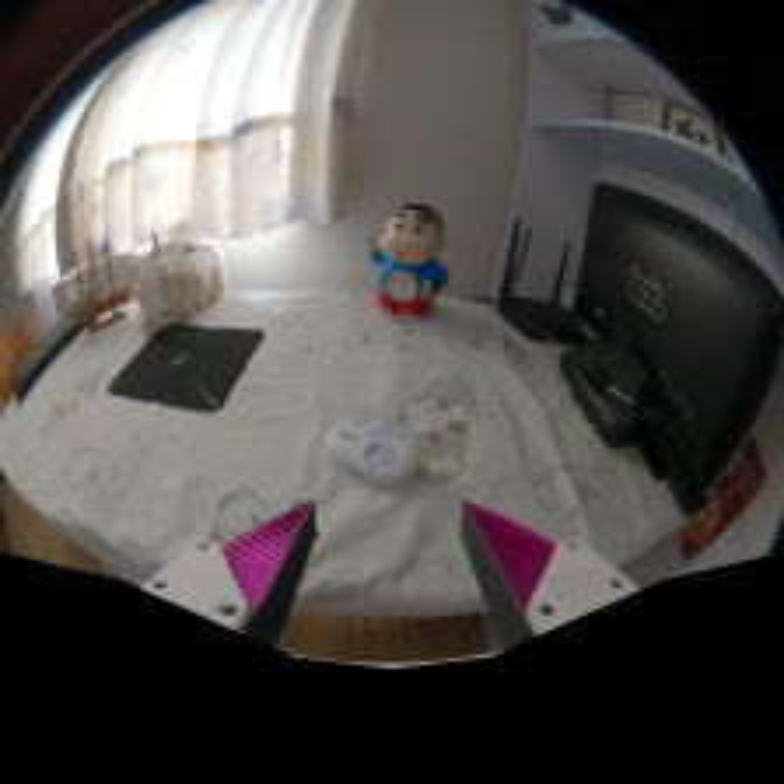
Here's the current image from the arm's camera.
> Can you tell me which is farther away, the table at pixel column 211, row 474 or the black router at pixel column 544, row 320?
Looks like the black router.
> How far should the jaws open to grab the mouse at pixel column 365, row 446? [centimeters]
Probably around 5.8 centimeters.
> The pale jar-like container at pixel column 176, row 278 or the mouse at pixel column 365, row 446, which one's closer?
It looks like the mouse is nearer.
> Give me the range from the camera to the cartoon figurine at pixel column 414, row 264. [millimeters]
Close to 511 millimeters.
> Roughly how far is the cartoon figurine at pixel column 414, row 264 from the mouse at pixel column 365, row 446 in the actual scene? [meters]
I get 0.349 meters.
